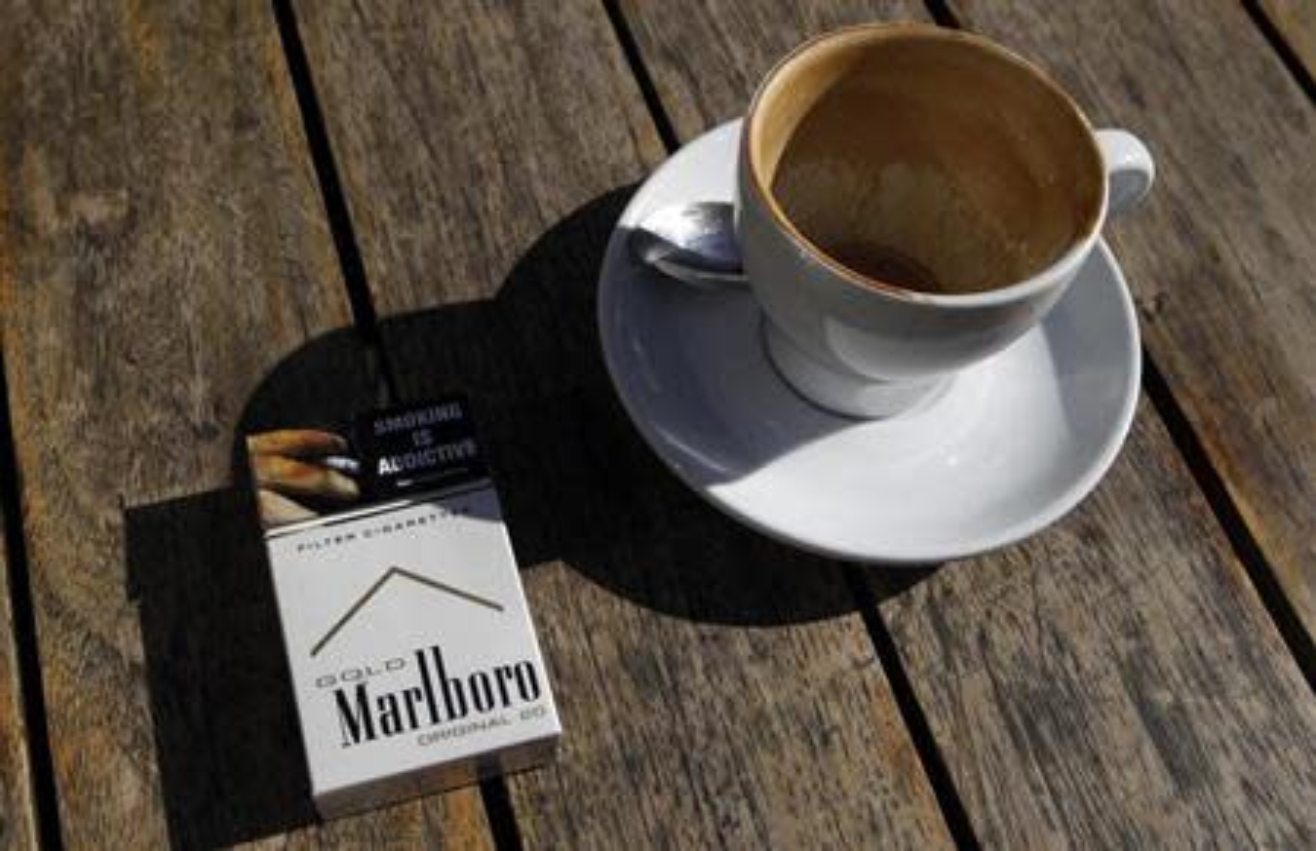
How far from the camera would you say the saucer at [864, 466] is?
23.4 inches.

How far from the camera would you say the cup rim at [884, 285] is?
21.8 inches.

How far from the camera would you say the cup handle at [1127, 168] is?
23.2 inches.

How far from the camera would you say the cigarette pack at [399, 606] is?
21.8 inches.

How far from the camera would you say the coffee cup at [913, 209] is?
23.8 inches.

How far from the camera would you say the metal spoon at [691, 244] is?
24.1 inches.

